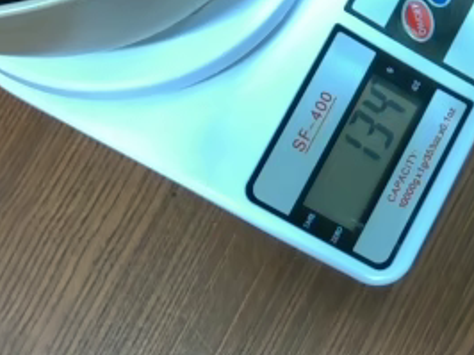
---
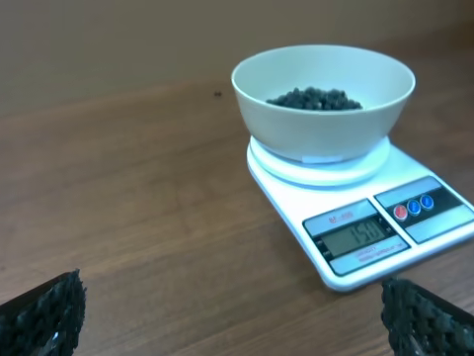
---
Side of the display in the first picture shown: right.
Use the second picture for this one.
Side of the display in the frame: right.
